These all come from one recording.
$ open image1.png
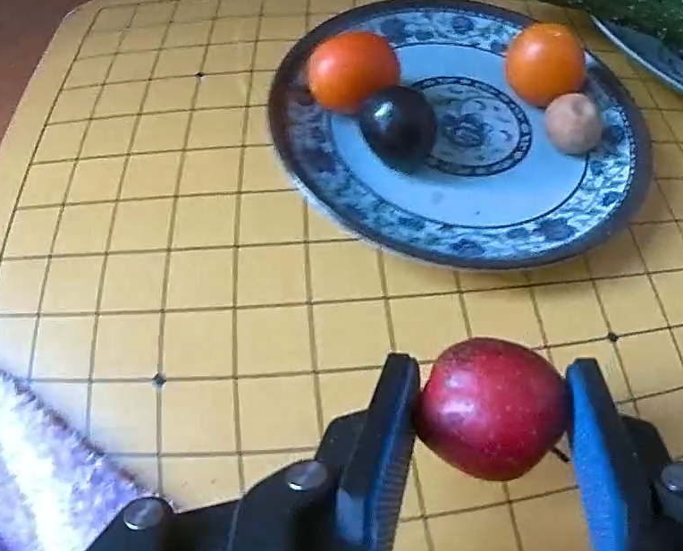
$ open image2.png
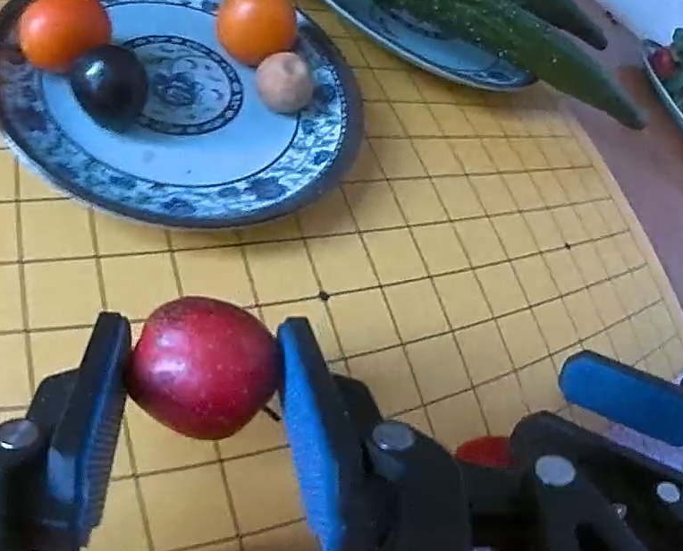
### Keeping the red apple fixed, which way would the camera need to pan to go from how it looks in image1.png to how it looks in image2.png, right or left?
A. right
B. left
A

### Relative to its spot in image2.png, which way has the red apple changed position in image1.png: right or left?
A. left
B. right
B

